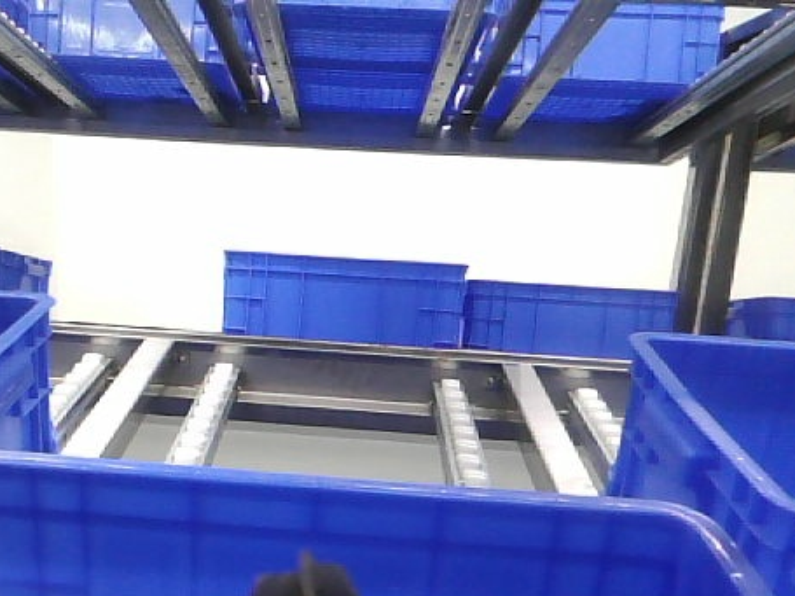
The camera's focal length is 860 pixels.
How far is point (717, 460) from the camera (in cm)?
57.0
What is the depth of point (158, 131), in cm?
210.4
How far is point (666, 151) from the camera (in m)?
1.99
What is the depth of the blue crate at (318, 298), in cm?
152.6
